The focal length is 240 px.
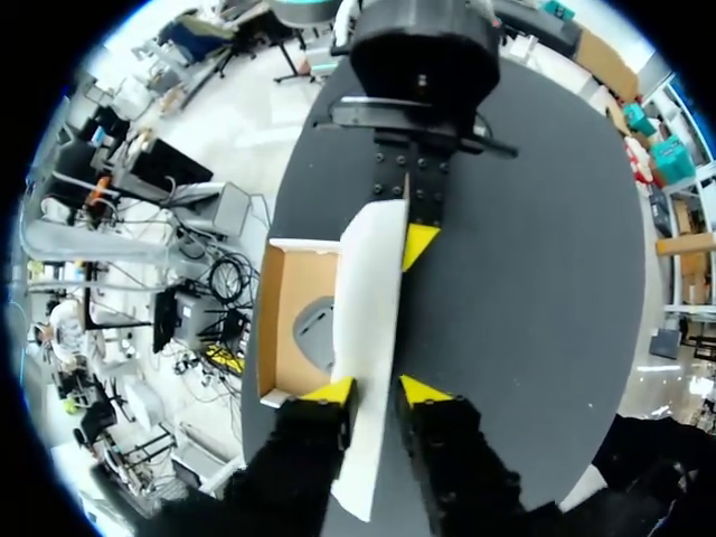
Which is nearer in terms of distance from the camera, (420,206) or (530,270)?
(420,206)

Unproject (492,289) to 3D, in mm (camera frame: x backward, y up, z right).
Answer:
(-262, -3, 146)

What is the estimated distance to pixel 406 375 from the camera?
268 millimetres

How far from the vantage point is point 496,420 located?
25.3 centimetres

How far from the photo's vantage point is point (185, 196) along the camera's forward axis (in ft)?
2.658

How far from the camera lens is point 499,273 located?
261 mm

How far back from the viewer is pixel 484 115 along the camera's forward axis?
268 millimetres

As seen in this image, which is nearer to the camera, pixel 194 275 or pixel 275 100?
pixel 194 275

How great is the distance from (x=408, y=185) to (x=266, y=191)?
48.50 inches

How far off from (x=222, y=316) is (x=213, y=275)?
211mm

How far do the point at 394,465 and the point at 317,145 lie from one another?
0.477 metres

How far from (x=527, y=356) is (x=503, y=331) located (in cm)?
5.4

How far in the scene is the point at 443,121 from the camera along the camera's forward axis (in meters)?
0.109

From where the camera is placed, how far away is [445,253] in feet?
0.883

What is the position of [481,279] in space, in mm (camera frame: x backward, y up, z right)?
(-264, 10, 131)

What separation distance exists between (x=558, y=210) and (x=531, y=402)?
0.281 meters

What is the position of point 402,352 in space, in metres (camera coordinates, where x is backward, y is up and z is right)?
(-0.270, -0.078, 0.034)

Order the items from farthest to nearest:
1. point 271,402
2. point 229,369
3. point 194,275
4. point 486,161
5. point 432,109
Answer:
point 229,369, point 194,275, point 486,161, point 271,402, point 432,109

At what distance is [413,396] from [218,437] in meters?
1.806

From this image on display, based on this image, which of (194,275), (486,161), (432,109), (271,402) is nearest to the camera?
(432,109)

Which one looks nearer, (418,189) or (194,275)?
(418,189)

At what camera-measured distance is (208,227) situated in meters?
0.825

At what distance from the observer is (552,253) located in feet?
0.833
